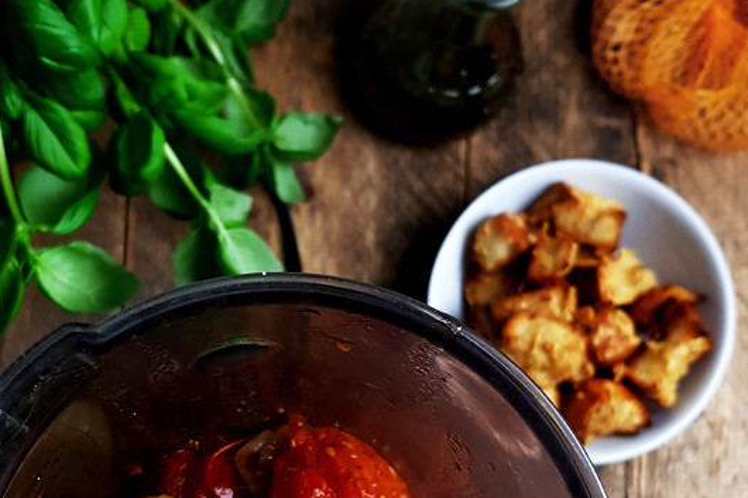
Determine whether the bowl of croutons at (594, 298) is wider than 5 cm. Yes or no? yes
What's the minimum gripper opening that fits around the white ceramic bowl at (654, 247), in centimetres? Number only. 10.6
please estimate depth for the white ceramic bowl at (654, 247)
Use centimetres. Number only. 59.3
